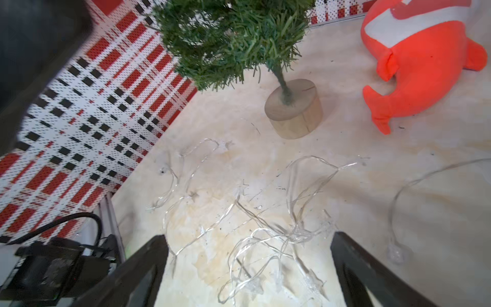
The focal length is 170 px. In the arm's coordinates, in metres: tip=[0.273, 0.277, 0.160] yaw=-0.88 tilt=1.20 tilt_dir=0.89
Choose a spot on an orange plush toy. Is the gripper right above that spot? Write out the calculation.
Orange plush toy: pixel (418, 43)
Where the gripper would land: (309, 278)
Error right in the image ≈ 0.198 m
Error up in the image ≈ 0.215 m
Image right, in the arm's axes = (cos(yaw), sin(yaw)) = (cos(-0.88), sin(-0.88)) = (0.637, -0.771)
Image up, in the arm's axes = (-sin(yaw), cos(yaw)) = (0.771, 0.637)
Move = error right · image right + error up · image up = 0.198 · (0.637, -0.771) + 0.215 · (0.771, 0.637) = (0.292, -0.016) m
Goal = tip + move = (0.273, 0.277) + (0.292, -0.016) = (0.565, 0.261) m
Distance to move = √(0.292² + (-0.016)²) = 0.292 m
Lined up (within 0.02 m)? 0.292 ≥ 0.02, so no
